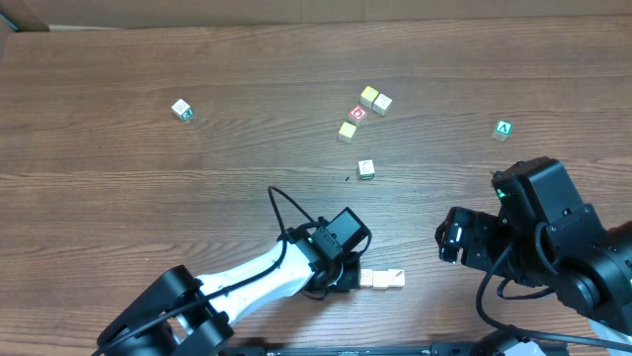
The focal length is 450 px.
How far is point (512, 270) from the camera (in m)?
0.488
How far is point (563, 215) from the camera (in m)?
0.404
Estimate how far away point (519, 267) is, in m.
0.470
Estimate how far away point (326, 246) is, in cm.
67.9
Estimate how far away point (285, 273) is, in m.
0.558
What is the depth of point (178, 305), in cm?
47.9
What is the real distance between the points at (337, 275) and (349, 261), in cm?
4.8
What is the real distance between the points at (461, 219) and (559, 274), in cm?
16.8
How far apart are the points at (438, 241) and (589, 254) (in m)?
0.238
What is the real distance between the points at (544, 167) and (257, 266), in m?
0.325
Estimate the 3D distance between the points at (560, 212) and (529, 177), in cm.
4.1
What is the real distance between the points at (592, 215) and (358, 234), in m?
0.348
